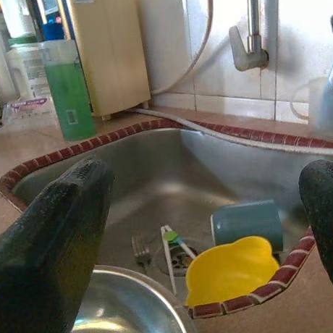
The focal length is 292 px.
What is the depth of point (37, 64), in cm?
77.1
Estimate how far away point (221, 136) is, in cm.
50.3
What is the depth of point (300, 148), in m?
0.406
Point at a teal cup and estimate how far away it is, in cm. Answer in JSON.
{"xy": [247, 221], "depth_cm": 41.1}
